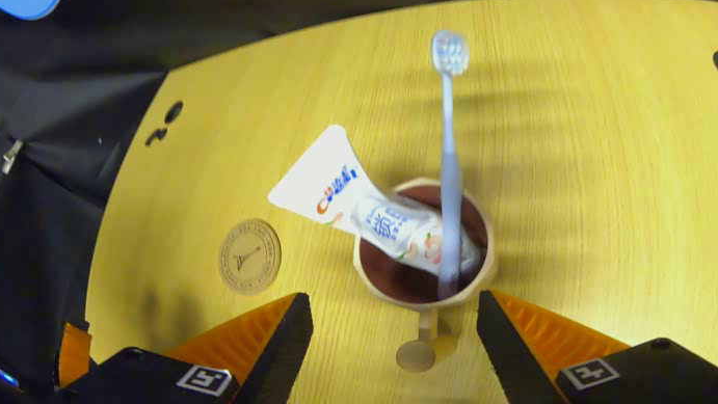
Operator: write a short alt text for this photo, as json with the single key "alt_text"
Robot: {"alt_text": "a toothbrush and a tube of toothpaste standing in a cup on a wooden table, seen from above between two gripper fingers"}
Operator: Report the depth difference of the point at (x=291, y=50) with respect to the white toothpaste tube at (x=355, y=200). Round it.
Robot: Roughly 28 centimeters.
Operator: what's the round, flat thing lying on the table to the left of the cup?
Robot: a coaster
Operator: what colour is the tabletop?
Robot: yellowish wood
